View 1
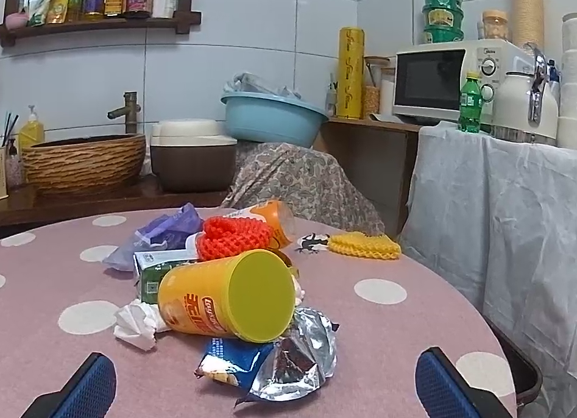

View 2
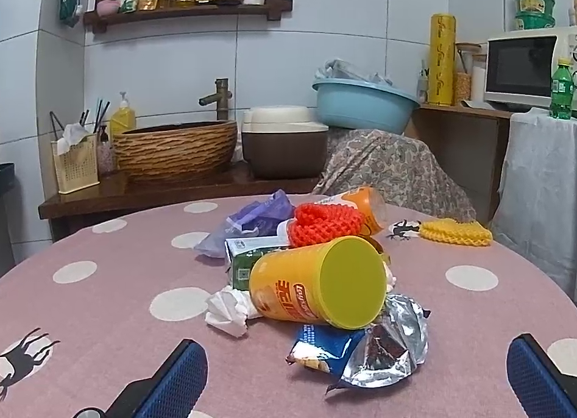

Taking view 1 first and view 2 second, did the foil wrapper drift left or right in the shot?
Right
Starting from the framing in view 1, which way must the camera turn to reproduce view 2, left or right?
Left
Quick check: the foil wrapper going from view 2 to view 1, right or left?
Left
